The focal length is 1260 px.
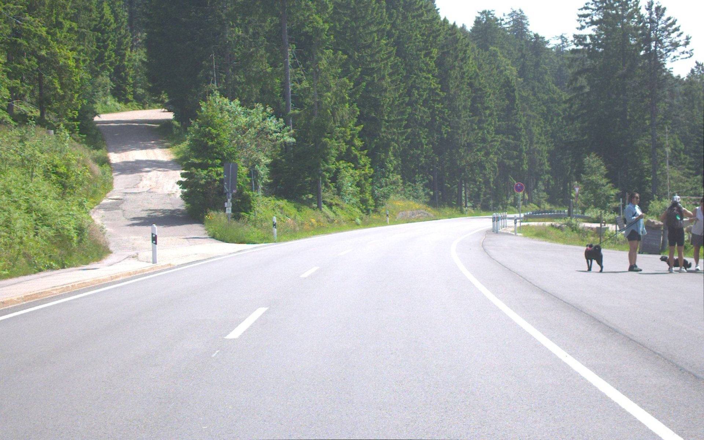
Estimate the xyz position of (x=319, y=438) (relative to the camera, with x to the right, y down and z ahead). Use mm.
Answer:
(-192, 1425, 8073)

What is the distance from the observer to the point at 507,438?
8.02 metres

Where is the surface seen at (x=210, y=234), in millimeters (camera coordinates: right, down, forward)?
(-5901, 792, 53198)

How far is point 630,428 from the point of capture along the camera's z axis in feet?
28.1

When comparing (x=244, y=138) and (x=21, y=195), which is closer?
(x=21, y=195)

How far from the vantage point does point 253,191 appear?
59.1m

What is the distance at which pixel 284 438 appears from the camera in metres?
8.22

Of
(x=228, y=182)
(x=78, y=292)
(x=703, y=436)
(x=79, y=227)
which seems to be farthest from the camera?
(x=228, y=182)

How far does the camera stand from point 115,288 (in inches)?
899

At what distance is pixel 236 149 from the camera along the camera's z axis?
5929 centimetres

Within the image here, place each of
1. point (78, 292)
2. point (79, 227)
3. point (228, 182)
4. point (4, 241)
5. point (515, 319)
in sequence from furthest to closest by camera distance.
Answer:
point (228, 182) > point (79, 227) > point (4, 241) > point (78, 292) > point (515, 319)

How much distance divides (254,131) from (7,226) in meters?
30.0

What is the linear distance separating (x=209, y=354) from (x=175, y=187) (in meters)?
58.9

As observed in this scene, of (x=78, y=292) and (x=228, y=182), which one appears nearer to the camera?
(x=78, y=292)

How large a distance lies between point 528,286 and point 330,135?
57275 mm

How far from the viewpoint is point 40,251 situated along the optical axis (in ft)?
101

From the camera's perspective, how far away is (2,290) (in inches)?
867

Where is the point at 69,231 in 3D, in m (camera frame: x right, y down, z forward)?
(-7.71, 0.45, 34.54)

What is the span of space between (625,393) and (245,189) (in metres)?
44.3

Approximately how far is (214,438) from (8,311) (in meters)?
10.7

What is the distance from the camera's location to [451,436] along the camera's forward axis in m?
8.13

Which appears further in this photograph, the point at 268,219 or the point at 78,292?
the point at 268,219

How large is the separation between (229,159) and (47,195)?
24.4 meters
